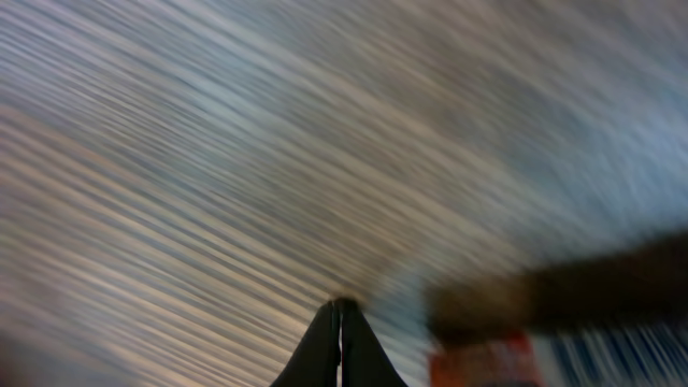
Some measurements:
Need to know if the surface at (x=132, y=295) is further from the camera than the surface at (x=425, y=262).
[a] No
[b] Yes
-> b
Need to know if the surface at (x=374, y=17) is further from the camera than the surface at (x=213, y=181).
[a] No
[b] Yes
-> a
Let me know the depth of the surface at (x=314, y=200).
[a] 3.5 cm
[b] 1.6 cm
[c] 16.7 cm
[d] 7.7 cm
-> d
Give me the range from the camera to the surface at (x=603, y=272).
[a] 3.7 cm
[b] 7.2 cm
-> b
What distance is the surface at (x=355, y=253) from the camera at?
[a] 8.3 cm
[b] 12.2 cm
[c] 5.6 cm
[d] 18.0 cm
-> a
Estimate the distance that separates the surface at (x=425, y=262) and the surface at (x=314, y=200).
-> 2.9 cm
